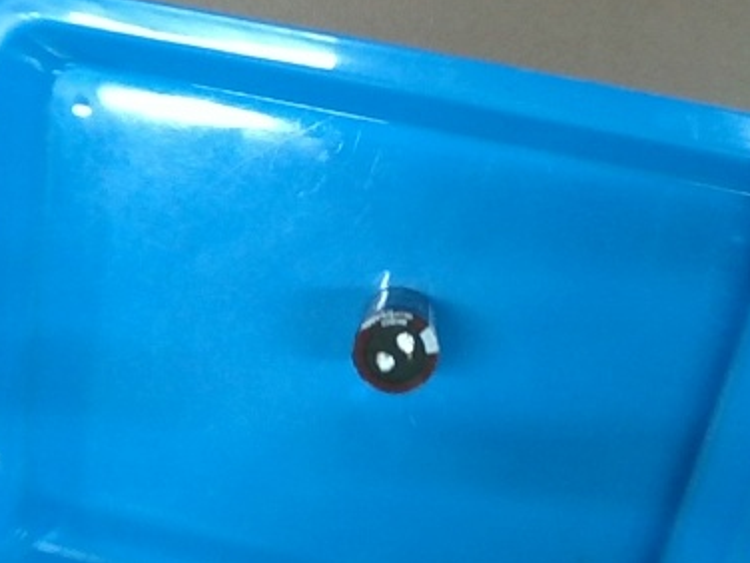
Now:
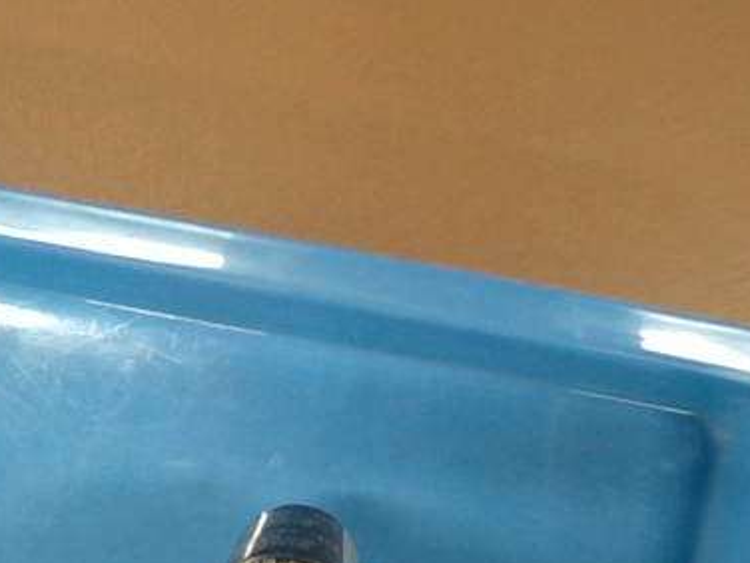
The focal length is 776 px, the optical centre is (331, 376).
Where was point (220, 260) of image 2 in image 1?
[401, 74]
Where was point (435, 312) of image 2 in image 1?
[567, 115]
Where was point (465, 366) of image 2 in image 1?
[585, 157]
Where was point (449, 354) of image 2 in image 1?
[573, 147]
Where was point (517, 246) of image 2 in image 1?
[636, 57]
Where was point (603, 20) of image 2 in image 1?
out of view
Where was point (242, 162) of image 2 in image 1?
out of view
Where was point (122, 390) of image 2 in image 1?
[320, 174]
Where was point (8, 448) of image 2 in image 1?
[237, 217]
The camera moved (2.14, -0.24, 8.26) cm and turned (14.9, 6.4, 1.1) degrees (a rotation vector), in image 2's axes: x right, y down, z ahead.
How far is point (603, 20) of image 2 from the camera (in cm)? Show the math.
In image 1: out of view, so can't triangulate
Estimated depth ≈ 22.3 cm
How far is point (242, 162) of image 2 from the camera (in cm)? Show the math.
In image 1: out of view, so can't triangulate
Estimated depth ≈ 22.3 cm
